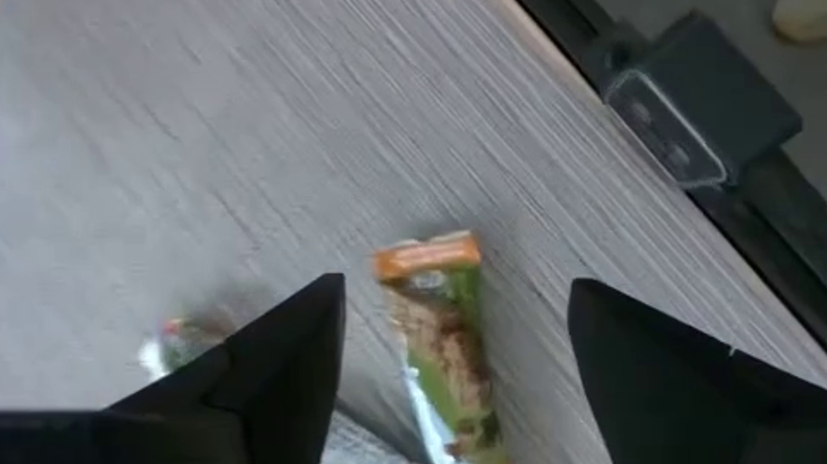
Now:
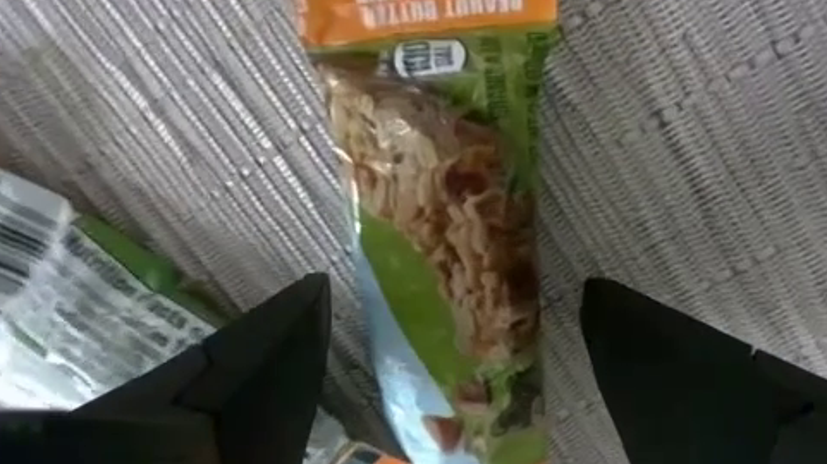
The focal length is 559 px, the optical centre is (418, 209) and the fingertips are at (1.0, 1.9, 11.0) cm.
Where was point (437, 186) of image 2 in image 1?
[437, 332]
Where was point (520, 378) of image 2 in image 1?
[486, 421]
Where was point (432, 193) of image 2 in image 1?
[436, 335]
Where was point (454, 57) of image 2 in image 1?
[439, 278]
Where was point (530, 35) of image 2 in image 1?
[470, 266]
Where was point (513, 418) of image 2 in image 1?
[486, 442]
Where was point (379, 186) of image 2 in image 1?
[412, 334]
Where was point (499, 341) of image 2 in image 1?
[473, 401]
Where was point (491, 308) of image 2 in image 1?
[467, 385]
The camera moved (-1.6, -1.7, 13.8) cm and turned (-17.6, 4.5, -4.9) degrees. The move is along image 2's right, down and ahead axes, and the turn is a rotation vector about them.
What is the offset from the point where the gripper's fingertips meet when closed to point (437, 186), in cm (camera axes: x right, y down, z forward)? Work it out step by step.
Same point in image 1: (437, 332)
Lens distortion: small
Corrected for the turn = (437, 332) rotated by (17.6, -4.5, 4.9) degrees = (390, 158)
Parallax in x = 390 - 437 = -47 px
Pixels from centre = 390 - 418 = -28 px
Depth = (focal length * move right - pixels from centre * move ahead) / parallax = (559 * (-1.6) - (-28) * 13.8) / (-47) = (-894.4 - (-386.4)) / (-47) = -508 / (-47) = 10.8 cm
Right of the camera = (x - centre x) * depth / focal length = (437 - 418) * 10.8 / 559 = 0.4 cm
Down from the camera = (y - centre y) * depth / focal length = (186 - 209) * 10.8 / 559 = -0.4 cm
From the fingertips = (right, down, depth) - fingertips = (0.4, -0.4, 10.8) - (1.0, 1.9, 11.0) = (-0.6, -2.3, -0.2) cm
Is that point where the fingertips would close? no
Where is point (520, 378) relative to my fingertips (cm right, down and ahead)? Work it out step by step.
Same point in image 1: (486, 421)
Lens distortion: small
Corrected for the turn = (486, 421) rotated by (17.6, -4.5, 4.9) degrees = (429, 242)
Parallax in y = 242 - 378 = -136 px
Pixels from centre = 242 - 209 = 33 px
Depth = (focal length * move down - pixels from centre * move ahead) / parallax = (559 * (-1.7) - 33 * 13.8) / (-136) = (-950.3 - 455.4) / (-136) = -1405.7 / (-136) = 10.3 cm
Right of the camera = (x - centre x) * depth / focal length = (520 - 418) * 10.3 / 559 = 1.9 cm
Down from the camera = (y - centre y) * depth / focal length = (378 - 209) * 10.3 / 559 = 3.1 cm
From the fingertips = (right, down, depth) - fingertips = (1.9, 3.1, 10.3) - (1.0, 1.9, 11.0) = (0.9, 1.2, -0.7) cm
Is that point where the fingertips would close? yes
